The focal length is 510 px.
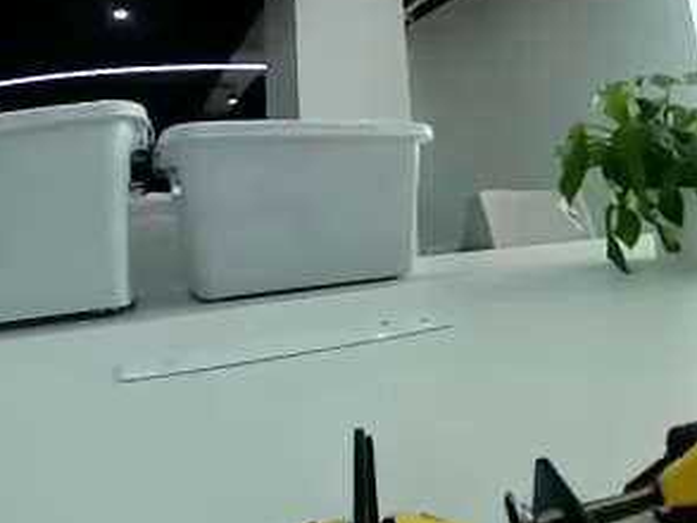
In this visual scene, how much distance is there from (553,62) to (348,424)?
318.9 centimetres

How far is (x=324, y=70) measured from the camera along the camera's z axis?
9.298 ft

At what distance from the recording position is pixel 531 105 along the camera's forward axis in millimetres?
3066

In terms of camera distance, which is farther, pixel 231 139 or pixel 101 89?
pixel 101 89

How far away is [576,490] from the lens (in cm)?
16.3

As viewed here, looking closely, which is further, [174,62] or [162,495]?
[174,62]

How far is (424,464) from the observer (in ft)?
0.66

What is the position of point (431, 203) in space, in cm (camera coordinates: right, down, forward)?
(71.8, -50.7, 430.6)

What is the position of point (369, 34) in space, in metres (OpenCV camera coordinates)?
(0.121, -1.430, 2.944)

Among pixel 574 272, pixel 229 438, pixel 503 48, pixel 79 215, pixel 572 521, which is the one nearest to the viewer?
pixel 572 521

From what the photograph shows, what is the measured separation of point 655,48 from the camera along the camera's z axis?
6.908 feet

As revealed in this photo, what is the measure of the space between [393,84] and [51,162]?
2732 mm

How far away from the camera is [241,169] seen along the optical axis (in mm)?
664

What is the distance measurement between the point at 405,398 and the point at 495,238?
1.15m

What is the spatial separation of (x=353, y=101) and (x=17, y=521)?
2956mm

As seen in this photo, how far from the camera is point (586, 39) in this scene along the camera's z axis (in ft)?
8.37

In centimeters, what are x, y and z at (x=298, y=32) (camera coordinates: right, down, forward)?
(-30.8, -136.2, 276.5)

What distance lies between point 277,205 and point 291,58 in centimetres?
246.1

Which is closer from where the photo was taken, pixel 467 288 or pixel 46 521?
pixel 46 521

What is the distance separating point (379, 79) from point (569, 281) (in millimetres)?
2598

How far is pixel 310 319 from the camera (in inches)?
21.08

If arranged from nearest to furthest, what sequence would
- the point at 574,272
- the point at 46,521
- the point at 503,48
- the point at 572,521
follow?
the point at 572,521 < the point at 46,521 < the point at 574,272 < the point at 503,48

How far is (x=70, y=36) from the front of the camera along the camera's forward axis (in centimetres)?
372.9
